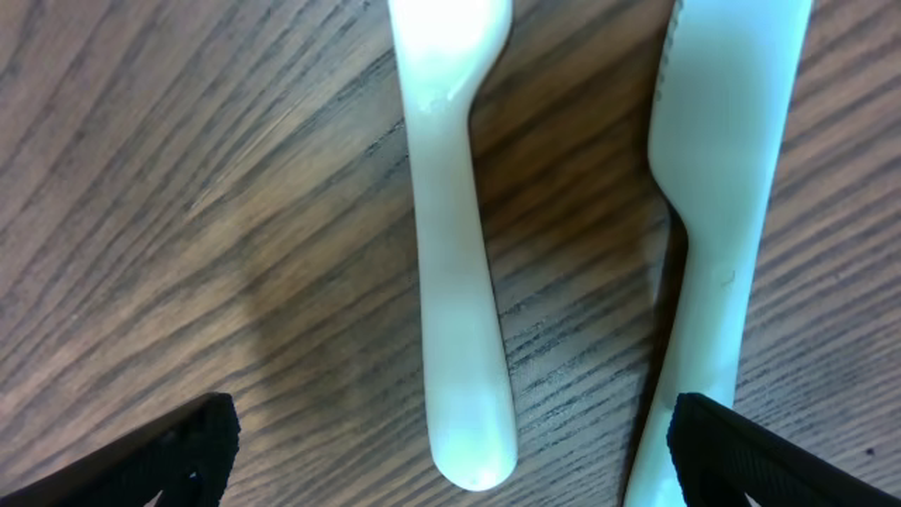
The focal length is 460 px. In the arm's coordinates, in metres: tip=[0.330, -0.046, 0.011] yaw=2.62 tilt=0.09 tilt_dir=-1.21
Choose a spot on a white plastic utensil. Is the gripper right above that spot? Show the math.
White plastic utensil: at (458, 283)
Going straight down, the gripper lands at: (451, 368)
Error right in the image ≈ 0.002 m
Error up in the image ≈ 0.023 m
Image right, in the arm's axes = (cos(yaw), sin(yaw)) = (cos(2.62), sin(2.62)) = (-0.867, 0.498)
Image up, in the arm's axes = (-sin(yaw), cos(yaw)) = (-0.498, -0.867)
Move = error right × image right + error up × image up = 0.002 × (-0.867, 0.498) + 0.023 × (-0.498, -0.867) = (-0.013, -0.019) m
Target = tip + move = (0.330, -0.046) + (-0.013, -0.019) = (0.317, -0.065) m
Length of the move = √((-0.013)² + (-0.019)²) = 0.023 m
Lined up (within 0.02 m)? 0.023 ≥ 0.02, so no
